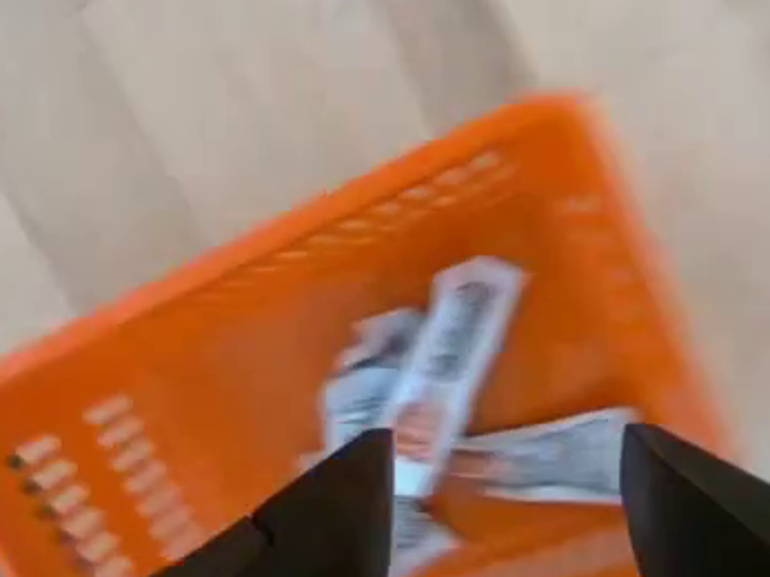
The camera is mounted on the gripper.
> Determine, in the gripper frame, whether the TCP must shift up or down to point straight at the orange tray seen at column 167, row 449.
down
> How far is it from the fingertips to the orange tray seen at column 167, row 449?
128 mm
